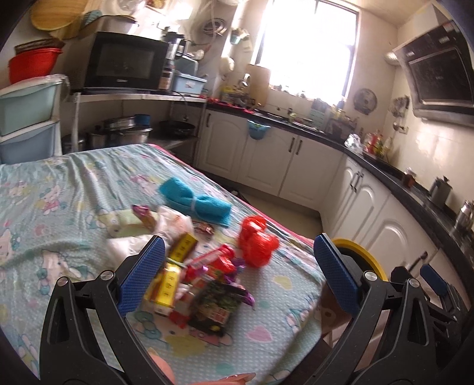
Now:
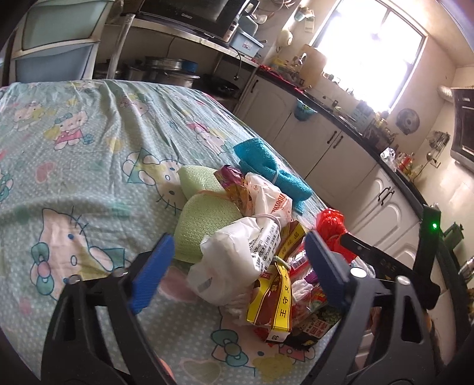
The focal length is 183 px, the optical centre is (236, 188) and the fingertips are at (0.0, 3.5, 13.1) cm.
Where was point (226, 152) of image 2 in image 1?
[159, 193]
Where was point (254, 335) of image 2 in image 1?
[167, 318]
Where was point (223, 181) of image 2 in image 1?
[138, 215]
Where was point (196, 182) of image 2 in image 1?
[124, 220]
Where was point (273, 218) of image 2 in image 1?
[162, 232]
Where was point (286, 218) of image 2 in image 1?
[177, 231]
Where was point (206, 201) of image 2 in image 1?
[127, 231]
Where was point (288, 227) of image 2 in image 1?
[179, 237]
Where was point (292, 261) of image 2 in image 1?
[191, 262]
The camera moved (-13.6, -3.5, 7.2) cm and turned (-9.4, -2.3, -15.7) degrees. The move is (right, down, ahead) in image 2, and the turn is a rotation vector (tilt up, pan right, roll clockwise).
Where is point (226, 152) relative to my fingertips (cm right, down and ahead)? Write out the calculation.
Match in image 1: (159, 193)
Lens distortion: too large to triangulate
Depth by eye ≈ 33.8 cm
Right of the camera ≈ -2.0 cm
Down from the camera ≈ -6.9 cm
Offset = (right, down, depth) − fingertips = (-2.0, -6.9, 33.8) − (0.0, 3.5, 13.1) = (-2.0, -10.4, 20.7) cm
Between the fingers? no
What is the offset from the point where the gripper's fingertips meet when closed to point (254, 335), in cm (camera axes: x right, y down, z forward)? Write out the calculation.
Match in image 1: (167, 318)
Lens distortion: too large to triangulate
Depth by eye ≈ 13.2 cm
Right of the camera ≈ 1.7 cm
Down from the camera ≈ 13.9 cm
Offset = (right, down, depth) − fingertips = (1.7, 13.9, 13.2) − (0.0, 3.5, 13.1) = (1.7, 10.4, 0.1) cm
Between the fingers? no
